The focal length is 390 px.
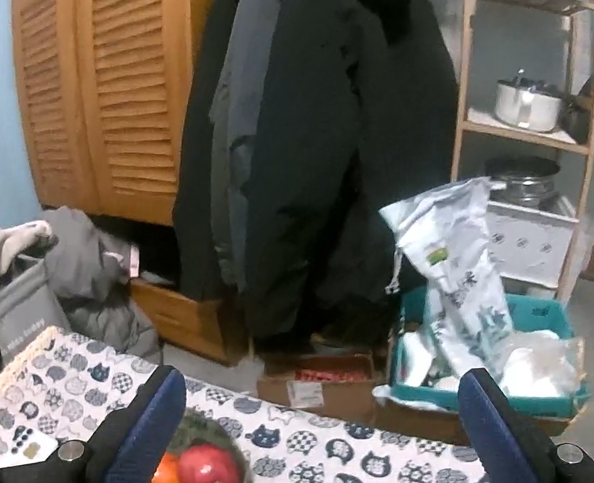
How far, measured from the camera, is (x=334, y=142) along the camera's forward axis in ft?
1.99

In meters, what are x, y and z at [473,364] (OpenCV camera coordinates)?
(0.298, 0.206, 0.585)

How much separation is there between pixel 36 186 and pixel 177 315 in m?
0.71

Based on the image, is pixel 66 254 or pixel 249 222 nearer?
pixel 249 222

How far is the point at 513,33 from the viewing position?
79.3cm

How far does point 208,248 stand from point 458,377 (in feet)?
1.72

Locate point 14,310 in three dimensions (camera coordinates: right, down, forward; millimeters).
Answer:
(-538, 117, 583)

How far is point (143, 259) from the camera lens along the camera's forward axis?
1.13 metres

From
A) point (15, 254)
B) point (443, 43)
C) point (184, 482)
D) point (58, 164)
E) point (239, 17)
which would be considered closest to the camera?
point (184, 482)

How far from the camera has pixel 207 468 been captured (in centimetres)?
35.2

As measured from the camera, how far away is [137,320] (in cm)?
105.1

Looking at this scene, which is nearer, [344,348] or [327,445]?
[327,445]

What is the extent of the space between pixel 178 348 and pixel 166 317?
0.13m

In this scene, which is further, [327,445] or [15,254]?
[15,254]

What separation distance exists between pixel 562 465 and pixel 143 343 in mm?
1130

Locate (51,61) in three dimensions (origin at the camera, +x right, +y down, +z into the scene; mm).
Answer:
(-692, -512, 841)

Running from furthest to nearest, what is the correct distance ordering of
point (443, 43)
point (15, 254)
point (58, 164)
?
point (58, 164) → point (443, 43) → point (15, 254)

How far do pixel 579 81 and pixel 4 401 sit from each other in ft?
4.66

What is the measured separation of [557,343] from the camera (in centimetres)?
49.9

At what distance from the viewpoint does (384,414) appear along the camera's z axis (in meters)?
0.60

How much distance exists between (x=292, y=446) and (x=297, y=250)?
0.33 m

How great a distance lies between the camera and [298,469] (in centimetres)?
40.4

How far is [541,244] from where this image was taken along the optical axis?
683mm
